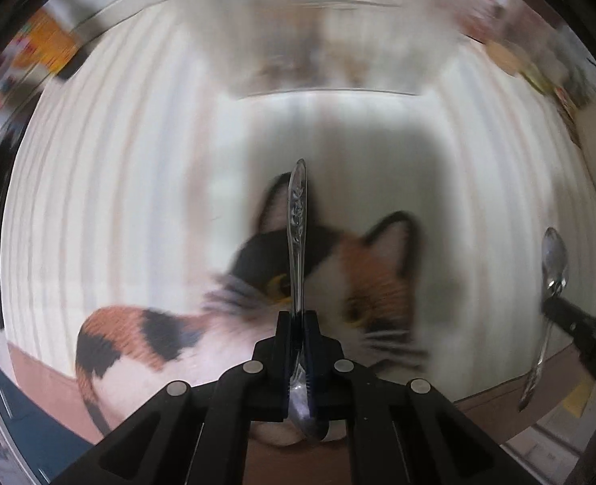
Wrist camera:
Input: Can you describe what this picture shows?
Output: A black gripper is over a metal spoon lying on a striped surface printed with a calico cat, with another spoon to the right and a translucent container at the top.
Input: please estimate depth for the spot at pixel [386, 79]
Answer in cm.
Output: 13.4 centimeters
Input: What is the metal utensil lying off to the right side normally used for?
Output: It is a spoon, normally used for stirring, scooping or eating food.
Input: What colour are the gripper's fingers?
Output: The gripper's fingers are black.
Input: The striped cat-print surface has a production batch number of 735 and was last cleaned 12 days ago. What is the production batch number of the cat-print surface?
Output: Its production batch number is 735.
Input: How far does the spot at pixel [166, 105] sit from the spot at pixel [368, 191], in cm?
Output: 16.0 centimeters
